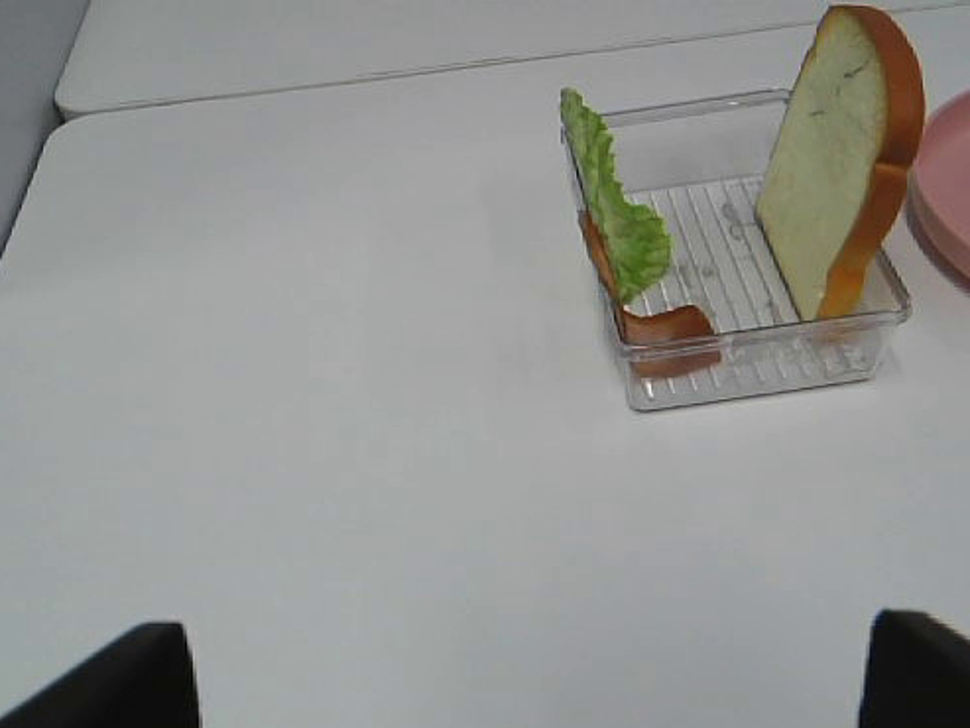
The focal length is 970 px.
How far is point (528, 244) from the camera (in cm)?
56.1
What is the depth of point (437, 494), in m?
0.447
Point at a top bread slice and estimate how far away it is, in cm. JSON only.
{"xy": [833, 191], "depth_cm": 45.6}
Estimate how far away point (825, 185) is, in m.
0.463
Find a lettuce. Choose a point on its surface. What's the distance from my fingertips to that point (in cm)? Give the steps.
Where the fingertips would meet: at (525, 684), depth ≈ 12.1 cm
Lettuce: at (636, 235), depth ≈ 46.5 cm
Forward = object depth − fingertip depth = 46.5 − 12.1 = 34.4 cm
Right of the fingertips ≈ 5.3 cm
Down from the fingertips ≈ -12.5 cm
Straight-line distance = √(forward² + right² + down²) = √(34.4² + 5.3² + (-12.5)²) = 37.0 cm
